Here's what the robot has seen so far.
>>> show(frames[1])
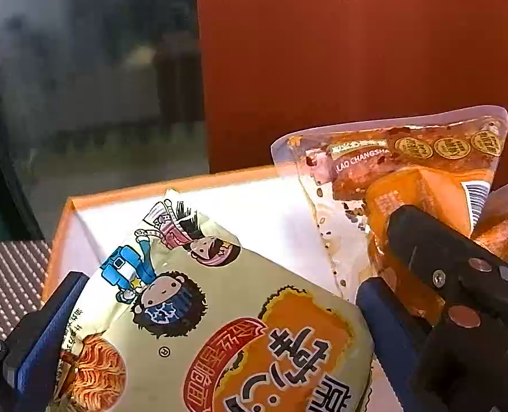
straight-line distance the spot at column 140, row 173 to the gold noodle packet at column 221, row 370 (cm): 58
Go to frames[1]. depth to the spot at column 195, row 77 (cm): 52
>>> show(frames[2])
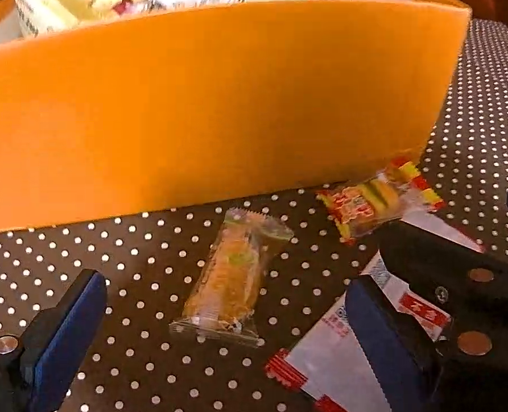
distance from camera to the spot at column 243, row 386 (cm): 14
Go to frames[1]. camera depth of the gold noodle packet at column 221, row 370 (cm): 8
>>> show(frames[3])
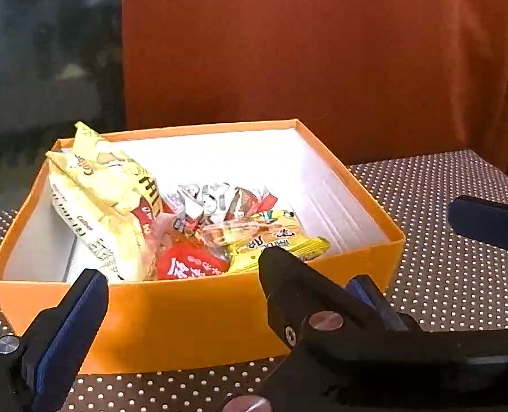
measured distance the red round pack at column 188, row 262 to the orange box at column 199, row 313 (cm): 7
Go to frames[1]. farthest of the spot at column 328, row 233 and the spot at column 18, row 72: spot at column 18, row 72
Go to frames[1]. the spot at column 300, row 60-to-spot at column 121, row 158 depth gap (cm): 27
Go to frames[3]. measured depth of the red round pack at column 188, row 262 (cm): 28
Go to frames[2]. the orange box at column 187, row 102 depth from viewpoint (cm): 15
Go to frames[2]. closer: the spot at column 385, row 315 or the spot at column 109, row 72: spot at column 385, row 315
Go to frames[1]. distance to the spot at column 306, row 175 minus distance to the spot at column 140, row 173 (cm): -47
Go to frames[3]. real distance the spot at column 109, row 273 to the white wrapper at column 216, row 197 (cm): 13
